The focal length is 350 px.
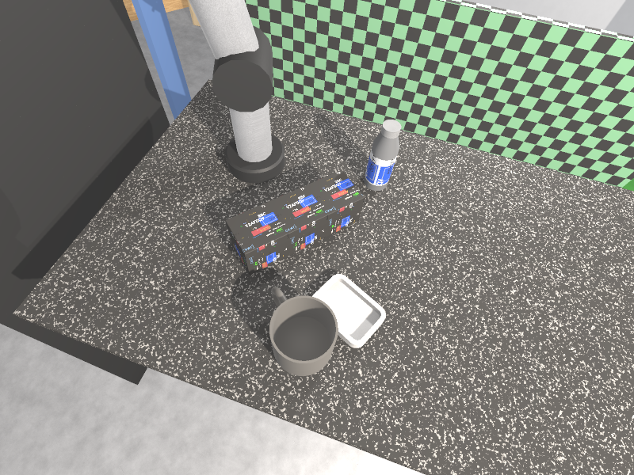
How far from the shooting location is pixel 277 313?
0.460 meters

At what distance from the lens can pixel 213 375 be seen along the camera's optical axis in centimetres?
48.1

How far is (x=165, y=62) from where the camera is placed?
5.616 ft

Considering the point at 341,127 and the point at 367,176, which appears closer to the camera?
the point at 367,176

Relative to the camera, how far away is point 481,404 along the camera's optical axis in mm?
479

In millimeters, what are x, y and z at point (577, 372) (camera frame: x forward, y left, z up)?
(508, -374, -194)

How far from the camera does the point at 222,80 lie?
485 millimetres

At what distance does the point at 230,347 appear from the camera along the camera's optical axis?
1.644 ft

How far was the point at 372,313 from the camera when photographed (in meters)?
0.536

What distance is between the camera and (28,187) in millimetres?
661

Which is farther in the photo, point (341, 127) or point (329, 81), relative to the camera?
point (329, 81)

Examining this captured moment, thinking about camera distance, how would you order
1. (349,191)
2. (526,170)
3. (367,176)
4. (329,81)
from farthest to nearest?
(329,81) → (526,170) → (367,176) → (349,191)

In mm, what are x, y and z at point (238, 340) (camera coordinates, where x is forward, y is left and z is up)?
(507, 112, -148)

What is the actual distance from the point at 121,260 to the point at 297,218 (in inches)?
11.44

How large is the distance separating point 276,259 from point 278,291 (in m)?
0.100

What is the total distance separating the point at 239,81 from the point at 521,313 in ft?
1.791

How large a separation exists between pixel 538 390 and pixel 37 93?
3.080 ft

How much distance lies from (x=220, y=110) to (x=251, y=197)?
251 millimetres

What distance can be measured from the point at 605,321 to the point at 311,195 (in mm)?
500

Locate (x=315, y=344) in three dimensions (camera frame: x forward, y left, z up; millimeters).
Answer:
(506, 3, -154)

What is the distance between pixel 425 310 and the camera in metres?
0.546

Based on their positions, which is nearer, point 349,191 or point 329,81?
point 349,191

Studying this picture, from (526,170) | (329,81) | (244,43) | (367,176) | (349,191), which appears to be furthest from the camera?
(329,81)
